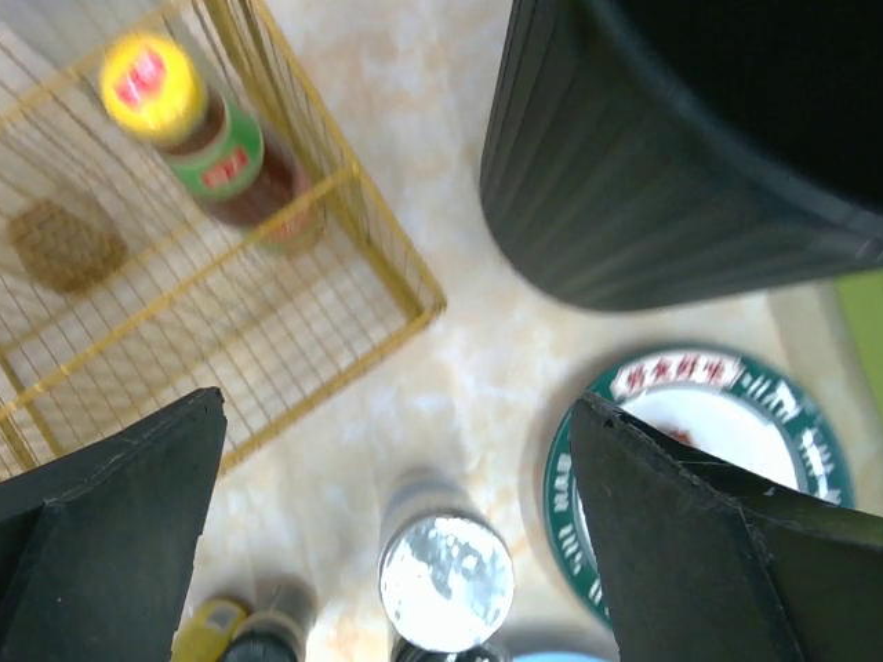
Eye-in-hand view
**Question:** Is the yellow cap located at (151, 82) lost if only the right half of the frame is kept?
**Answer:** yes

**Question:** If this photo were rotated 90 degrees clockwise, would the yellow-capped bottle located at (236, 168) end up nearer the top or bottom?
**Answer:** top

